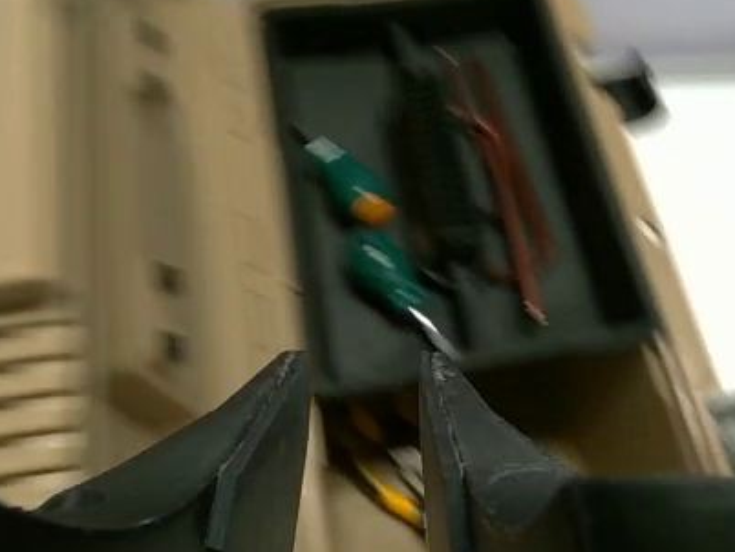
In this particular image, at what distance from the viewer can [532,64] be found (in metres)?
0.52

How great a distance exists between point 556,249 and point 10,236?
371 millimetres

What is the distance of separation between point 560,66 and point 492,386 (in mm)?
243

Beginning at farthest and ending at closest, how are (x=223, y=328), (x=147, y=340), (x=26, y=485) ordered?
(x=223, y=328), (x=147, y=340), (x=26, y=485)

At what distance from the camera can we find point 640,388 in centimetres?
42.0

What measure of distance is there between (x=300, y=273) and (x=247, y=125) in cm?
10.3

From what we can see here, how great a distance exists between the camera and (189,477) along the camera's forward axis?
0.08 meters

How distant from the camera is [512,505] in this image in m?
0.07

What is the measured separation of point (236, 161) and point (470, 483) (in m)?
0.37

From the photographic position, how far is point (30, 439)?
0.14 metres

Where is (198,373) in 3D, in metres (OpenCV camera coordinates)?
(-0.075, 0.043, 0.319)

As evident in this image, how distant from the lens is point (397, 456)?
52.8cm

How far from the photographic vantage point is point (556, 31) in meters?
0.49

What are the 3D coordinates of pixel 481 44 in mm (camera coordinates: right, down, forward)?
(87, -175, 542)

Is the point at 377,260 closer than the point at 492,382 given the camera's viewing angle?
Yes

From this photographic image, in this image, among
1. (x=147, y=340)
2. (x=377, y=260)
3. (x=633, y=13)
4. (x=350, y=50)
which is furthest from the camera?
(x=633, y=13)

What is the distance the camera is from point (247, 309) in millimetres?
387

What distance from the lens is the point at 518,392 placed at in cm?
55.9

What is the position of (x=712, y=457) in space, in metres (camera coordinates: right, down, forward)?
(0.186, 0.098, 0.378)

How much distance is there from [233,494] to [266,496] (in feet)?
0.07

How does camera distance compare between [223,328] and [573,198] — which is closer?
[223,328]

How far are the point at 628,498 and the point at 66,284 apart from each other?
0.440 feet

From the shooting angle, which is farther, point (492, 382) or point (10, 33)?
point (492, 382)
